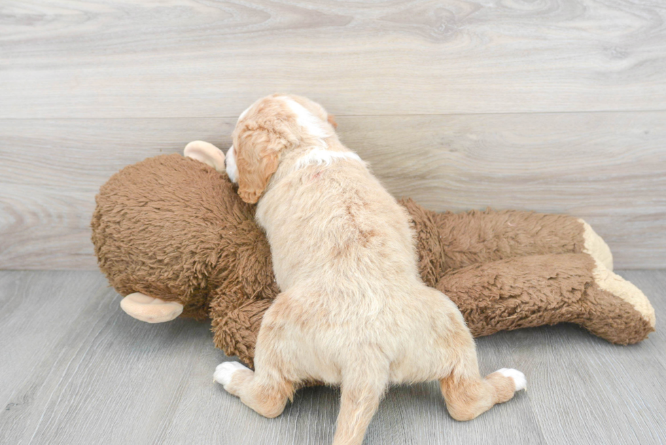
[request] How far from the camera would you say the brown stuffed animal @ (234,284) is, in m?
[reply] 0.57 m
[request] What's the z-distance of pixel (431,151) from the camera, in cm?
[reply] 63 cm
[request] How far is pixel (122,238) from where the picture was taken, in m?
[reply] 0.57 m
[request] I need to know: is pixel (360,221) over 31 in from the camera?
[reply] no
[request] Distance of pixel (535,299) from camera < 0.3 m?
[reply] no
